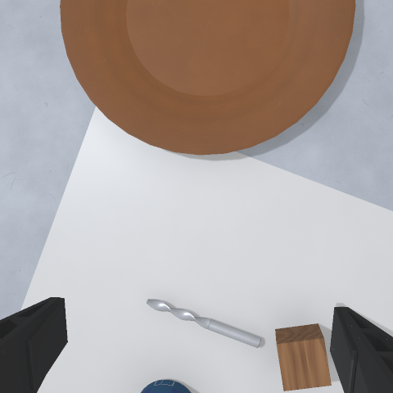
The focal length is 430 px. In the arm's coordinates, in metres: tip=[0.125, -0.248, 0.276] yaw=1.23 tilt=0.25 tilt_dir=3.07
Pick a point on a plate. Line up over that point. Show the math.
Plate: at (205, 65)
Where the gripper would land: (238, 243)
Error right in the picture: about -0.032 m
Error up in the picture: about 0.147 m
Picture right, in the arm's axes = (cos(yaw), sin(yaw)) = (cos(1.23), sin(1.23)) = (0.334, 0.942)
Picture up, in the arm's axes = (-sin(yaw), cos(yaw)) = (-0.942, 0.334)
Move = error right * picture right + error up * picture up = -0.032 * (0.334, 0.942) + 0.147 * (-0.942, 0.334) = (-0.149, 0.019) m
Goal = tip + move = (0.125, -0.248) + (-0.149, 0.019) = (-0.024, -0.229) m
Distance to move = sqrt((-0.149)^2 + 0.019^2) = 0.150 m
Already lined up (within 0.02 m)? 0.150 >= 0.02, so no
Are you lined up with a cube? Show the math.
Cube: at (302, 357)
Where the gripper would land: (238, 243)
Error right in the picture: about 0.053 m
Error up in the picture: about -0.079 m
Picture right, in the arm's axes = (cos(yaw), sin(yaw)) = (cos(1.23), sin(1.23)) = (0.334, 0.942)
Picture up, in the arm's axes = (-sin(yaw), cos(yaw)) = (-0.942, 0.334)
Move = error right * picture right + error up * picture up = 0.053 * (0.334, 0.942) + (-0.079) * (-0.942, 0.334) = (0.092, 0.024) m
Goal = tip + move = (0.125, -0.248) + (0.092, 0.024) = (0.217, -0.224) m
Distance to move = sqrt(0.092^2 + 0.024^2) = 0.095 m
Lined up (within 0.02 m)? 0.095 >= 0.02, so no
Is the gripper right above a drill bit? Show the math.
Drill bit: at (208, 323)
Where the gripper would land: (238, 243)
Error right in the picture: about -0.022 m
Error up in the picture: about -0.067 m
Picture right, in the arm's axes = (cos(yaw), sin(yaw)) = (cos(1.23), sin(1.23)) = (0.334, 0.942)
Picture up, in the arm's axes = (-sin(yaw), cos(yaw)) = (-0.942, 0.334)
Move = error right * picture right + error up * picture up = -0.022 * (0.334, 0.942) + (-0.067) * (-0.942, 0.334) = (0.056, -0.043) m
Goal = tip + move = (0.125, -0.248) + (0.056, -0.043) = (0.181, -0.291) m
Distance to move = sqrt(0.056^2 + (-0.043)^2) = 0.071 m
Lined up (within 0.02 m)? 0.071 >= 0.02, so no
